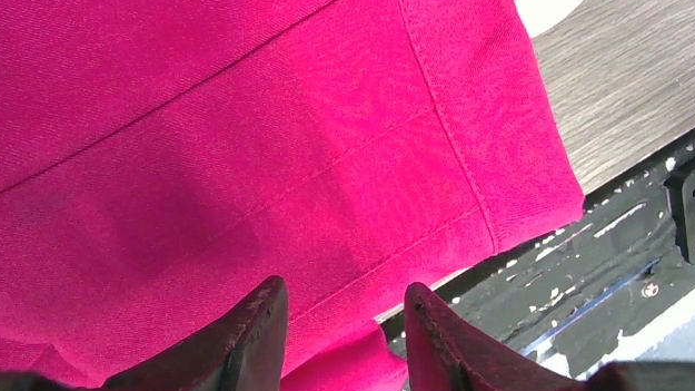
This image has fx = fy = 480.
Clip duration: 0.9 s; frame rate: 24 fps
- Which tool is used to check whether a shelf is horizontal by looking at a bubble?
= A spirit level
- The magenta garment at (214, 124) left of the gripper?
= Yes
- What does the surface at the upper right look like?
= It is a greyish surface with a wood-grain look.
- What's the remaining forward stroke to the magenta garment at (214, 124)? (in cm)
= 3.4
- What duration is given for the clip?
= The clip duration is given as 0.9 s.
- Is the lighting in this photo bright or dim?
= Bright
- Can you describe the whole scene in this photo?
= A bright pink piece of fabric with stitched seams fills most of the view, seen from close above. Two dark gripper fingers reach in from the bottom edge. On the right there is a greyish wood-grain surface and a worn black strip with pale scuffs.
